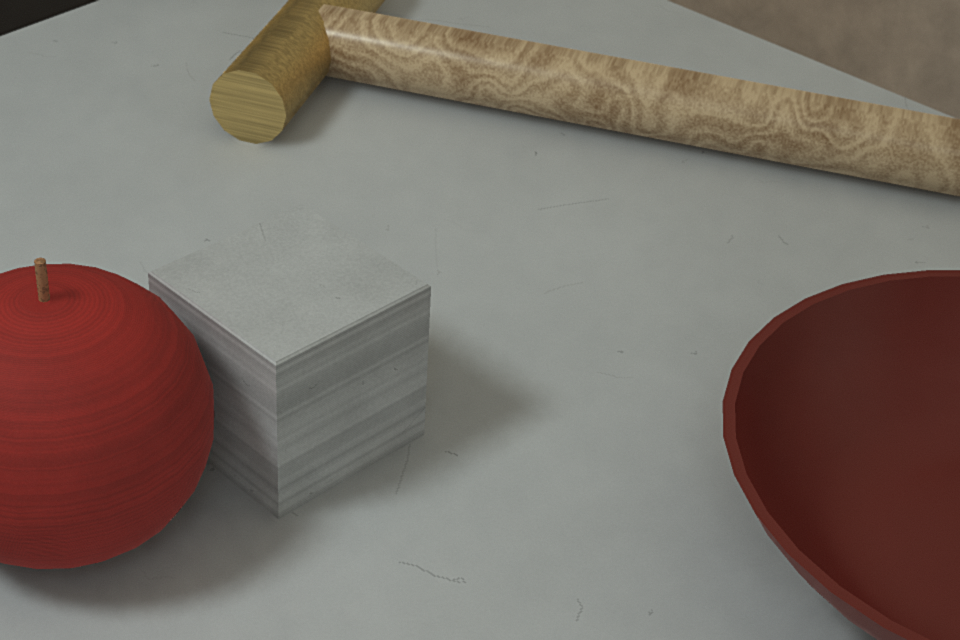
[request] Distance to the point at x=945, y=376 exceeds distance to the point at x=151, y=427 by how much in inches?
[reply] It's 3.4 inches deeper.
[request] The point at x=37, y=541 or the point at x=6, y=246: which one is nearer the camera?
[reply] The point at x=37, y=541, by the look of it.
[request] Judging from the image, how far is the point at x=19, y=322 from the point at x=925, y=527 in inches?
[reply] Somewhere around 8.8 inches.
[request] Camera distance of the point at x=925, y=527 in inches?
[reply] That's 16.6 inches.
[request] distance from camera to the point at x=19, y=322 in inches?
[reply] 14.5 inches from the camera.
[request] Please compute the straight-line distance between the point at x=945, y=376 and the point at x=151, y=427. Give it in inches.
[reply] Straight line: 8.5 inches.
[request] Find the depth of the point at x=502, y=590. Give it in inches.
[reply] It's 15.8 inches away.
